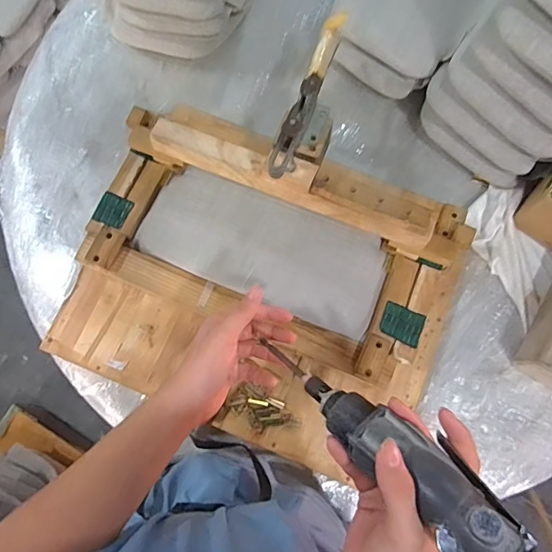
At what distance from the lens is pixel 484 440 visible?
66.2cm

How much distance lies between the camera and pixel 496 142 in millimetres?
654

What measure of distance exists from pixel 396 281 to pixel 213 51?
1.712 ft

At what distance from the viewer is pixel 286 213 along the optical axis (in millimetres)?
669

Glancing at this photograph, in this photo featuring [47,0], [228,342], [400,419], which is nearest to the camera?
[400,419]

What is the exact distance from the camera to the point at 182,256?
66.4 cm

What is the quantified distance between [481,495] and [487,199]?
517 millimetres

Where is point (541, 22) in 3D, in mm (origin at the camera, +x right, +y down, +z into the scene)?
(300, -288, 514)

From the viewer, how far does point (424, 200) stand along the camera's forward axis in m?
0.689

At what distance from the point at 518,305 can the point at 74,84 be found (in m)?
0.834

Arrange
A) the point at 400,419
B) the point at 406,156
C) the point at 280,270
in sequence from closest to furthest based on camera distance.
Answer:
the point at 400,419
the point at 280,270
the point at 406,156

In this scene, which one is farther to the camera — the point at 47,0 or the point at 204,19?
the point at 47,0

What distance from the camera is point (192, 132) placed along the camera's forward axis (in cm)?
64.2

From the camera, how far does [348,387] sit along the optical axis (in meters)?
0.659

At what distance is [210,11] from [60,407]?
1.345 m

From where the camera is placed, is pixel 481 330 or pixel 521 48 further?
pixel 481 330

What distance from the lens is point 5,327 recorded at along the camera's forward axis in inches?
60.28

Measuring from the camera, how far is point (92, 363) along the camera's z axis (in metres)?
0.686

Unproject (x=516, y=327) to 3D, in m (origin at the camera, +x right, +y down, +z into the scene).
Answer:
(0.360, 0.076, 0.696)

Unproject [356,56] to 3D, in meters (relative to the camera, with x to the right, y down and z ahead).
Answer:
(0.128, -0.353, 0.729)

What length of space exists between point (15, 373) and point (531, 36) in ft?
5.342

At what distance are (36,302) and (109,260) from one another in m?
0.175

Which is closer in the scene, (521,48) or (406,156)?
(521,48)
